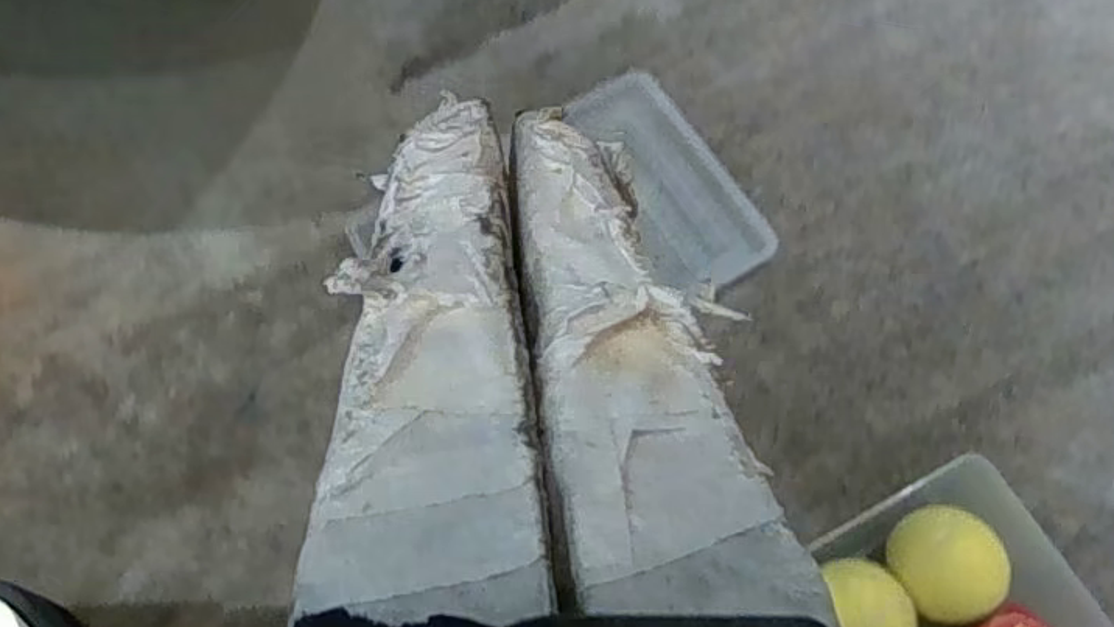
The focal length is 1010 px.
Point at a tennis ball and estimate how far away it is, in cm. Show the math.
Position in the image: (942, 551)
Opposite edges: (908, 591), (995, 534)
Apparent span = √((995 - 908)² + (591 - 534)²) = 104 px
True span ≈ 6.1 cm
Distance from the camera = focal length · true span / apparent span = 1010 · 6.1 / 104 = 59.2 cm
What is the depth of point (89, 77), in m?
0.87
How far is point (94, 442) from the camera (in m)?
0.72
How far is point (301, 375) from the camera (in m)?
0.73
